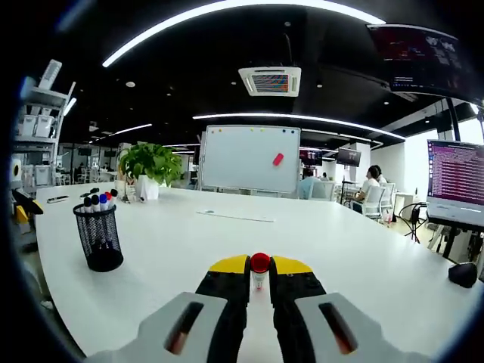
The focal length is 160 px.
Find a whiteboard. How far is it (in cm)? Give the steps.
Location: (239, 153)
Opposite edges: (249, 188), (253, 125)
Span in the image = √((253 − 249)² + (188 − 125)²) = 63 px
Physical span ≈ 57.7 cm
Depth = focal length × physical span / span in the image = 160 × 57.7 / 63 = 146.5 cm
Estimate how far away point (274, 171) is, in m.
1.387
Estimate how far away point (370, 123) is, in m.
3.614
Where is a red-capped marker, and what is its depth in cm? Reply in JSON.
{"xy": [261, 260], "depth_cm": 10.5}
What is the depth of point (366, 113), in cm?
308.5
